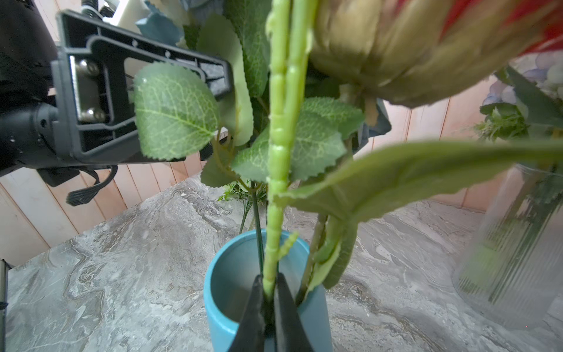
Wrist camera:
**When the broad leaf located at (176, 110) is dragged toward the photo's centre, which side of it leads, right or left?**
right

**Of the statements the broad leaf located at (176, 110) is nearer or the vase located at (233, 269) is nearer, regarding closeness to the lens, which one is an error?**
the vase is nearer

